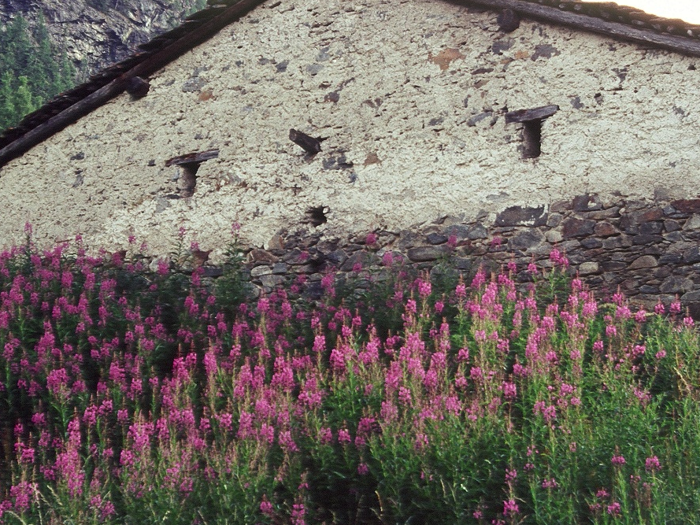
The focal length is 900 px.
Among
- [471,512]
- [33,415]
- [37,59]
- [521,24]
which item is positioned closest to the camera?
[471,512]

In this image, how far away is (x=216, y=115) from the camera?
35.5 feet

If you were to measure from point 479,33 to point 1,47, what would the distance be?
194 ft

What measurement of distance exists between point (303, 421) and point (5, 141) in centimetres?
843

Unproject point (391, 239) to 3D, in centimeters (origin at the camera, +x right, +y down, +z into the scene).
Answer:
(44, -24, 944)

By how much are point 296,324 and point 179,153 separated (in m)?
3.69

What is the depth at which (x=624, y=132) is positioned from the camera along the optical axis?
8345 mm

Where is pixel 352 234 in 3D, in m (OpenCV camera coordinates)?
(0.03, -0.31, 9.70)

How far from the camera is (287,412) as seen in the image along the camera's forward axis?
5.15 metres

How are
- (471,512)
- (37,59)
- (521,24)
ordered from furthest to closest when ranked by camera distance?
(37,59) > (521,24) > (471,512)

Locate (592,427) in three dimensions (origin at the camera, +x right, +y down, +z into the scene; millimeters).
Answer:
(1363, 923, 5018)

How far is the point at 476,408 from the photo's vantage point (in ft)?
16.0

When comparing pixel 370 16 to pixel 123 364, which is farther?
pixel 370 16

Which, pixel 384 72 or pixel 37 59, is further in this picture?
pixel 37 59

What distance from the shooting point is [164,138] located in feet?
36.3

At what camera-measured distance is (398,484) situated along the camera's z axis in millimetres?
4599

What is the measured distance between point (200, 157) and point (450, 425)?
6818mm

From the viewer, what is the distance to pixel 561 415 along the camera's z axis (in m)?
5.10

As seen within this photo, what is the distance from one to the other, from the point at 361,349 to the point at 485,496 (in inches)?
86.1

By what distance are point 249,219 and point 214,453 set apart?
18.7 feet

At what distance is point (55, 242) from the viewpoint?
11.3 m

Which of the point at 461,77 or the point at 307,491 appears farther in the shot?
the point at 461,77

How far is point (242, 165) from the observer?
10484mm
